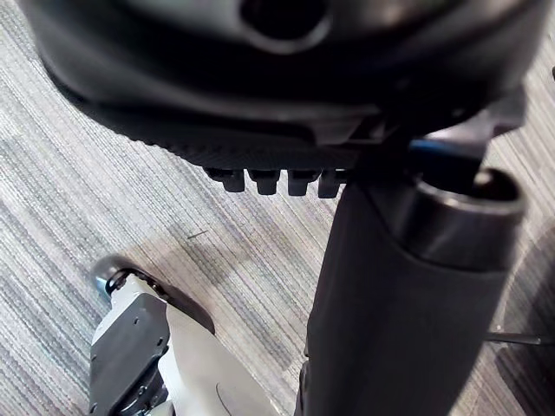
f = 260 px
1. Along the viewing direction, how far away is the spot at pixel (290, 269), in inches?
18.9 in.
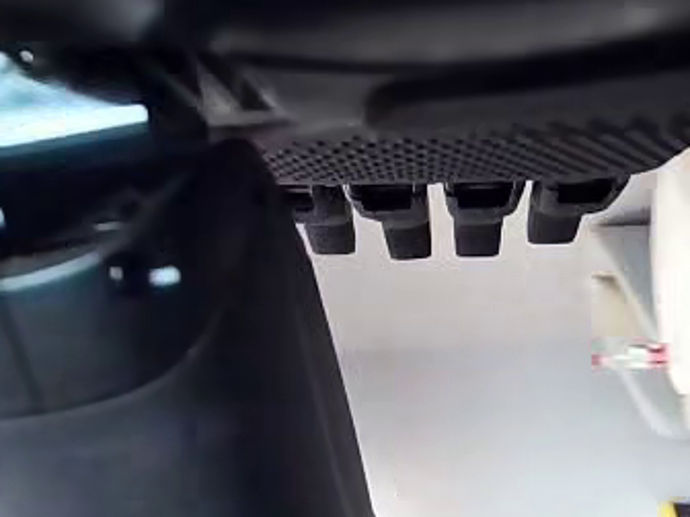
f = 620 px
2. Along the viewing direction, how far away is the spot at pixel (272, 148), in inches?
2.8 in.
